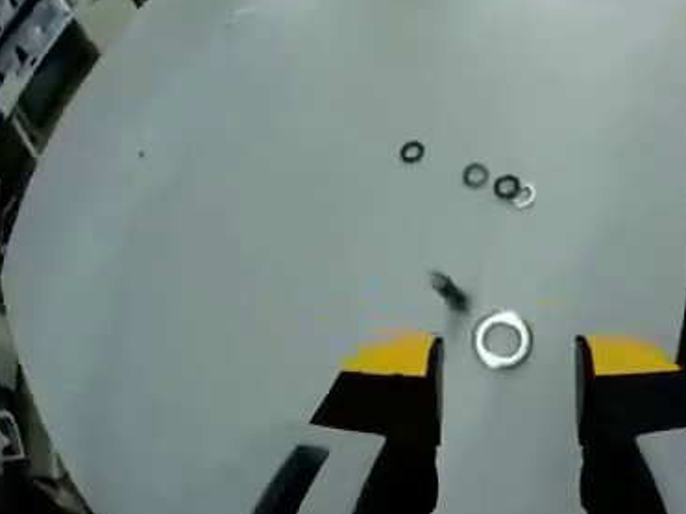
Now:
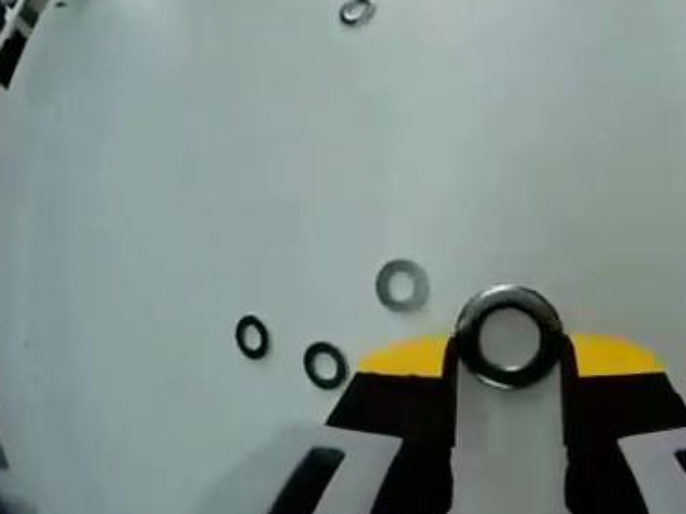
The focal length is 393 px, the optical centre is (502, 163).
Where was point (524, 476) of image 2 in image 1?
[536, 257]
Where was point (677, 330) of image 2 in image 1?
[635, 205]
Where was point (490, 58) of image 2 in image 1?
[577, 69]
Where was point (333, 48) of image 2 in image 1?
[497, 44]
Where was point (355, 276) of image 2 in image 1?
[485, 140]
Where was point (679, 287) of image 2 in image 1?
[641, 186]
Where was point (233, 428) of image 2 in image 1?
[366, 206]
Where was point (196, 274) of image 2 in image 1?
[381, 125]
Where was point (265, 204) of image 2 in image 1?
[442, 101]
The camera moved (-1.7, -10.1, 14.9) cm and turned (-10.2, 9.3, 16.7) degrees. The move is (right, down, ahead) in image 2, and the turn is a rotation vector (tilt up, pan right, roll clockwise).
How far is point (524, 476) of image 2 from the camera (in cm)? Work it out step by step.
In image 1: (536, 257)
Lens distortion: too large to triangulate
Estimated depth: about 11.0 cm
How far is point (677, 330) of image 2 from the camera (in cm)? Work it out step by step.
In image 1: (635, 205)
Lens distortion: too large to triangulate
Estimated depth: about 12.5 cm
